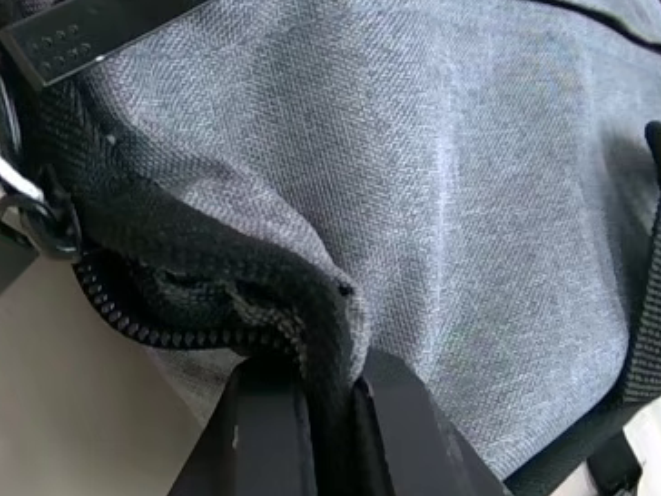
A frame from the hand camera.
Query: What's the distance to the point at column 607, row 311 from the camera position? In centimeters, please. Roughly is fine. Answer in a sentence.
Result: The point at column 607, row 311 sits 16 cm from the camera.
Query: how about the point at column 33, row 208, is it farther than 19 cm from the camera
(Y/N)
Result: N
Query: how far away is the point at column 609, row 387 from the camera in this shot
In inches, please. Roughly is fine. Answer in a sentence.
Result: The point at column 609, row 387 appears at a camera distance of 6 in.
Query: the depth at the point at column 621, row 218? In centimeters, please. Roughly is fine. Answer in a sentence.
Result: Along the camera's viewing axis, the point at column 621, row 218 is 19 cm out.
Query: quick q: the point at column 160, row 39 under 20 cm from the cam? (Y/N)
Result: Y
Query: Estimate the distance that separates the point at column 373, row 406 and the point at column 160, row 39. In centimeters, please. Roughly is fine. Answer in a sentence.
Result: The direct distance between the point at column 373, row 406 and the point at column 160, row 39 works out to 6 cm.
